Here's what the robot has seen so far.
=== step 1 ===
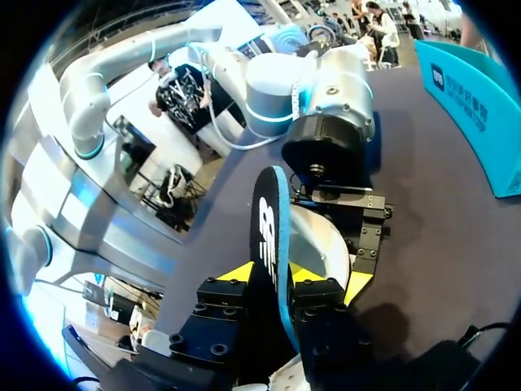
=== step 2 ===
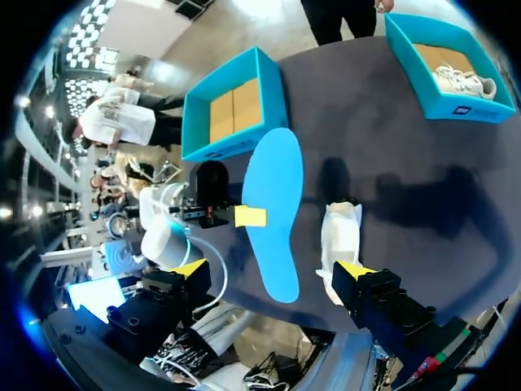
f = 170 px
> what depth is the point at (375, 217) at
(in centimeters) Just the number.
37.9
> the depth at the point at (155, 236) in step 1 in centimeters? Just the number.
59.4
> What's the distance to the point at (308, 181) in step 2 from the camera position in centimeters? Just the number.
46.7
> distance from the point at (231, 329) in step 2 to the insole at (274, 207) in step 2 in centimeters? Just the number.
166.5
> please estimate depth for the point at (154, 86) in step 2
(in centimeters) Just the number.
301.3
